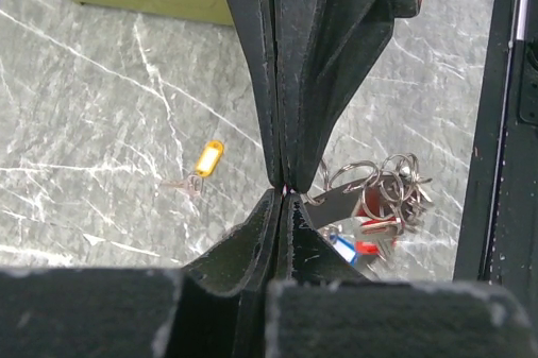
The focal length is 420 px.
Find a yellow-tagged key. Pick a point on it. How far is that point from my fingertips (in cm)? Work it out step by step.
Where the fingertips would meet: pixel (285, 200), depth ≈ 14.9 cm
Yellow-tagged key: pixel (212, 154), depth ≈ 52.0 cm
Ahead = object depth − fingertip depth = 52.0 − 14.9 = 37.1 cm
Right of the fingertips ≈ -10.6 cm
Down from the fingertips ≈ -1.4 cm
Distance = √(ahead² + right² + down²) = √(37.1² + (-10.6)² + (-1.4)²) = 38.6 cm
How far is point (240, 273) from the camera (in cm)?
7.7
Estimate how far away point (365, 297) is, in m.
0.032
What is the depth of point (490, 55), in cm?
54.7
